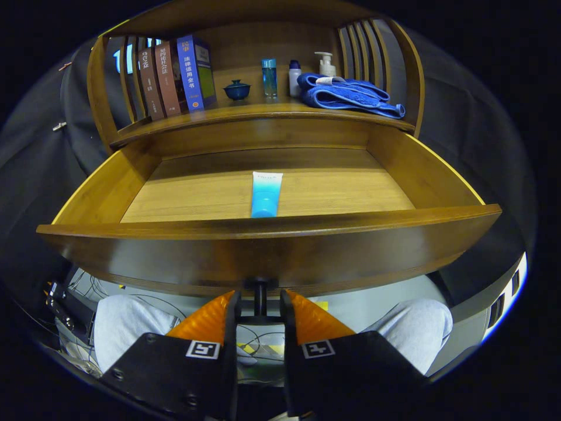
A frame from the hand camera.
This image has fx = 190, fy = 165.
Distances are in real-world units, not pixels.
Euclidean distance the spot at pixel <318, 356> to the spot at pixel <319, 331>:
2.6 centimetres
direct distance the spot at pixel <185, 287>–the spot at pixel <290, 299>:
9.0 centimetres
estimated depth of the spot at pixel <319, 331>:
7.5 centimetres
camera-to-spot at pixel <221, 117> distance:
23.2 centimetres
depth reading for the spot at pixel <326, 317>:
9.0 centimetres
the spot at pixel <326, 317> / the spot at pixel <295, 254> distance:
4.7 centimetres
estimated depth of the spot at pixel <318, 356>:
5.1 centimetres
